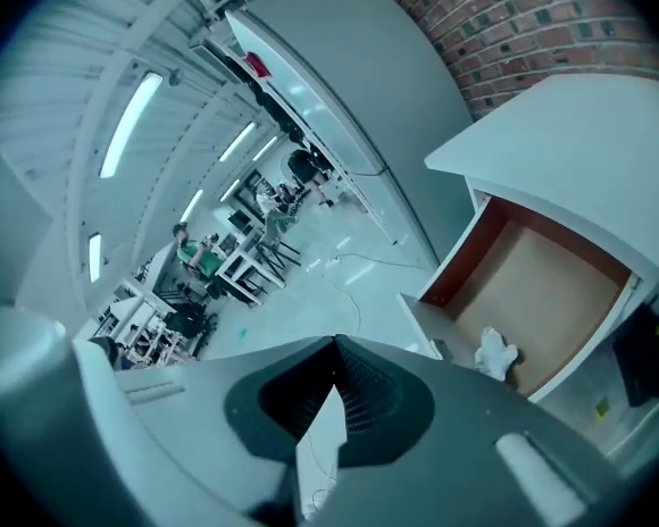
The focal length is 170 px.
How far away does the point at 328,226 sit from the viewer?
8.512 feet

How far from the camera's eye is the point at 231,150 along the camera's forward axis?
3.15 m

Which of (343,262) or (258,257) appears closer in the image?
(343,262)

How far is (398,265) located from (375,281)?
19.9 centimetres

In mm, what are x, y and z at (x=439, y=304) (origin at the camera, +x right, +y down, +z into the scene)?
(273, 108, 380)

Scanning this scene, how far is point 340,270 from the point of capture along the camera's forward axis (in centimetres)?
161.2

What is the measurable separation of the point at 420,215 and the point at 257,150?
13.912 ft

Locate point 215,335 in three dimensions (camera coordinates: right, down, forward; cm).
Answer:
(-238.4, 153.1, 311.6)

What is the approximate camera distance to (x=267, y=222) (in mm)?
2136

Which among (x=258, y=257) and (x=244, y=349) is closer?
(x=244, y=349)

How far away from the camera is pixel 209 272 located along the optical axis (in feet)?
7.19

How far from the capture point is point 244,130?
295.2 centimetres

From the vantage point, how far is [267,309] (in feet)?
7.10

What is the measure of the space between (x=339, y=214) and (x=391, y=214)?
6.344ft

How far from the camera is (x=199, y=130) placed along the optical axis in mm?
2058

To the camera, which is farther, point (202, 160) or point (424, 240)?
point (202, 160)

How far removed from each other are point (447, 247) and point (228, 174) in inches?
181.03
